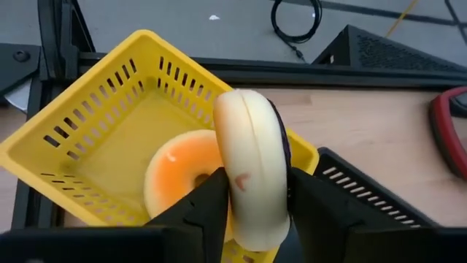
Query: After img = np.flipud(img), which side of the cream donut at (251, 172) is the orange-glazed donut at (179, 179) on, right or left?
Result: Left
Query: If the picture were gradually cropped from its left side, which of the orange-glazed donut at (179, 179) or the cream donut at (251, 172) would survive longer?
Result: The cream donut
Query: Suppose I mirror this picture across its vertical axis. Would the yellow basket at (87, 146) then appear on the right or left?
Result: Right
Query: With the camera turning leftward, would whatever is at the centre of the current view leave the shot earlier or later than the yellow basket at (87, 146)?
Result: Earlier
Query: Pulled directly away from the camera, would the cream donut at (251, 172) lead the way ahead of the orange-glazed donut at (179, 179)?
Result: No
